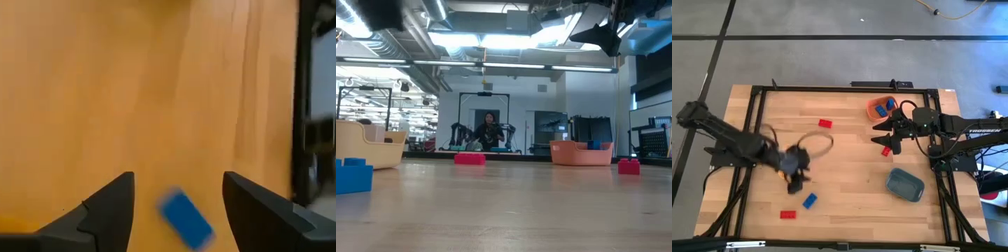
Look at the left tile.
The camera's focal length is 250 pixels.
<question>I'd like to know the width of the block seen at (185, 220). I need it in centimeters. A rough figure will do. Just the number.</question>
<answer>4</answer>
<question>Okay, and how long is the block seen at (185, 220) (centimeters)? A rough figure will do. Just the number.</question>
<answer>7</answer>
